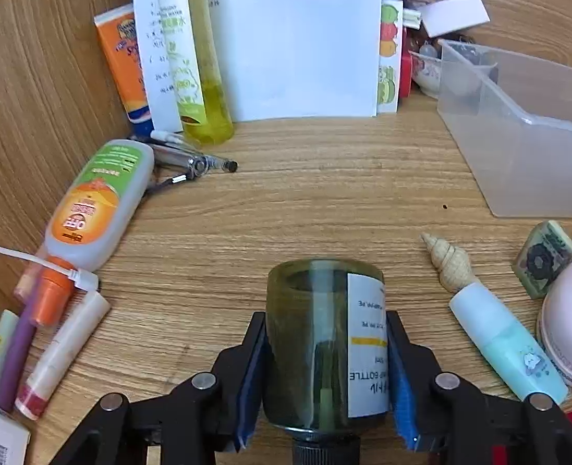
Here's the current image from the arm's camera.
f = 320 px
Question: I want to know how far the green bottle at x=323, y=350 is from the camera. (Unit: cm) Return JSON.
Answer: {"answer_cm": 8.5}

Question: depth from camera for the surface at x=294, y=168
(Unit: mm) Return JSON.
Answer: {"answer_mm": 225}

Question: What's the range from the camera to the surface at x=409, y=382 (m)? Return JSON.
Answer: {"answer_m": 0.074}

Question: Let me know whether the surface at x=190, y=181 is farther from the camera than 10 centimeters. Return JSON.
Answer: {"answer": true}

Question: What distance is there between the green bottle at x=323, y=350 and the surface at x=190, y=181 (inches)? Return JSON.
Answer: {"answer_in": 7.1}

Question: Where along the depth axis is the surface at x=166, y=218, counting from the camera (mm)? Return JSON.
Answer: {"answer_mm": 204}

